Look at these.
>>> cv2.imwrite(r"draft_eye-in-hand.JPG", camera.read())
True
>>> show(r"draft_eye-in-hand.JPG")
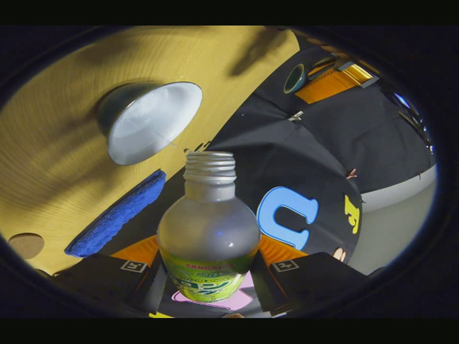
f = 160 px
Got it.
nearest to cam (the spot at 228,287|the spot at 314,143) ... the spot at 228,287
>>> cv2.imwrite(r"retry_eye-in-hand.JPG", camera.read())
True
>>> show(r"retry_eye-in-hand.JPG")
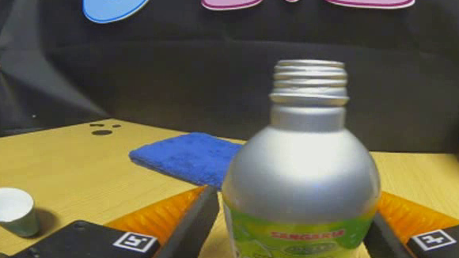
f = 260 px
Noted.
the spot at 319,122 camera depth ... 0.09 m
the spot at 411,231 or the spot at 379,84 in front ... the spot at 411,231
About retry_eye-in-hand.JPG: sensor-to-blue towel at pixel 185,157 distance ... 0.40 m
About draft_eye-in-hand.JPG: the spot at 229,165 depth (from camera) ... 0.09 m
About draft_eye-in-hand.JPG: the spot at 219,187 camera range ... 0.09 m
